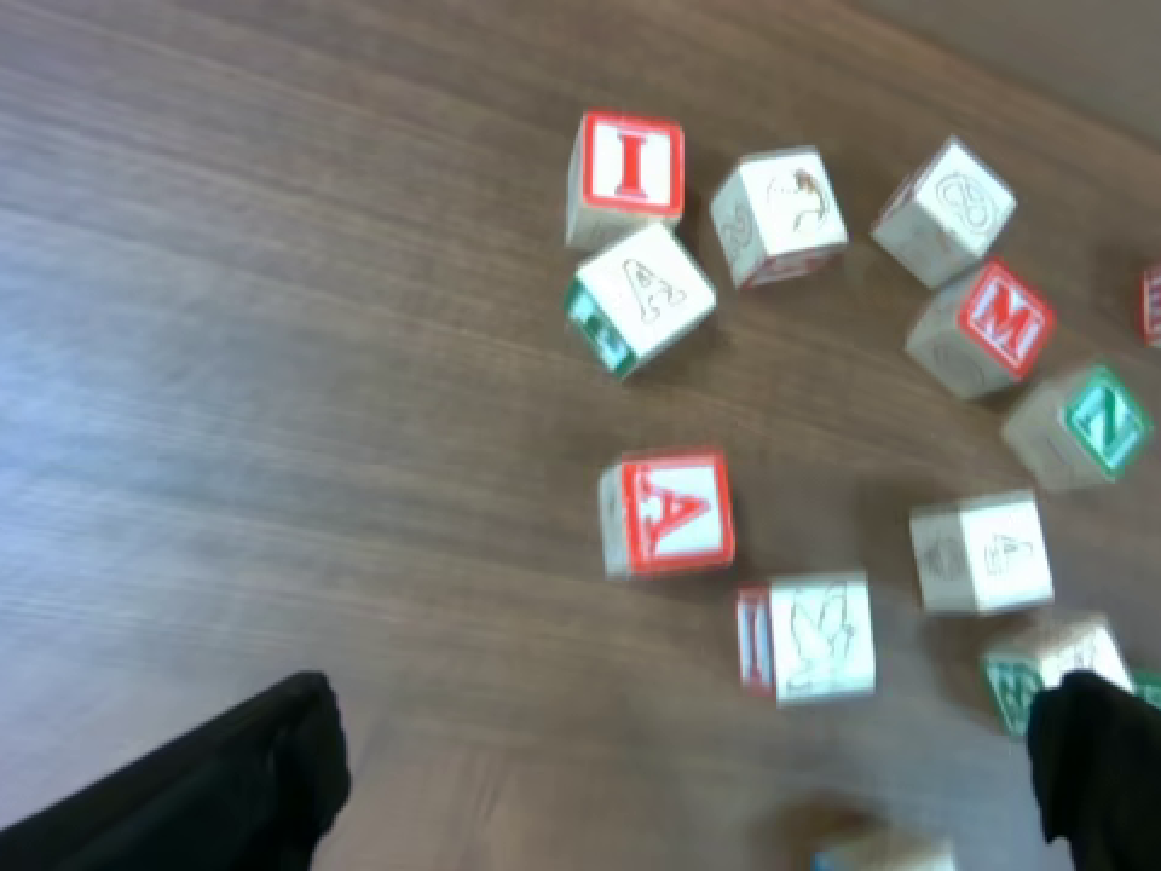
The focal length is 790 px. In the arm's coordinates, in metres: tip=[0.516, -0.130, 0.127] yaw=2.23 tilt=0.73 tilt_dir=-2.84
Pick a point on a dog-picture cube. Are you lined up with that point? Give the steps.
Dog-picture cube: at (804, 615)
Going straight down, the gripper lands at: (551, 659)
Error right in the picture ≈ 0.064 m
Error up in the picture ≈ 0.012 m
Picture right, in the arm's axes = (cos(yaw), sin(yaw)) = (cos(2.23), sin(2.23)) = (-0.612, 0.790)
Picture up, in the arm's axes = (-sin(yaw), cos(yaw)) = (-0.790, -0.612)
Move = error right * picture right + error up * picture up = 0.064 * (-0.612, 0.790) + 0.012 * (-0.790, -0.612) = (-0.049, 0.043) m
Goal = tip + move = (0.516, -0.130) + (-0.049, 0.043) = (0.467, -0.087) m
Length of the move = sqrt((-0.049)^2 + 0.043^2) = 0.065 m
Lined up (within 0.02 m)? 0.065 >= 0.02, so no
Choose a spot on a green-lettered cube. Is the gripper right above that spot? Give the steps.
Green-lettered cube: at (642, 293)
Going straight down, the gripper lands at: (551, 659)
Error right in the picture ≈ 0.016 m
Error up in the picture ≈ 0.099 m
Picture right, in the arm's axes = (cos(yaw), sin(yaw)) = (cos(2.23), sin(2.23)) = (-0.612, 0.790)
Picture up, in the arm's axes = (-sin(yaw), cos(yaw)) = (-0.790, -0.612)
Move = error right * picture right + error up * picture up = 0.016 * (-0.612, 0.790) + 0.099 * (-0.790, -0.612) = (-0.088, -0.048) m
Goal = tip + move = (0.516, -0.130) + (-0.088, -0.048) = (0.428, -0.178) m
Length of the move = sqrt((-0.088)^2 + (-0.048)^2) = 0.100 m
Lined up (within 0.02 m)? 0.100 >= 0.02, so no
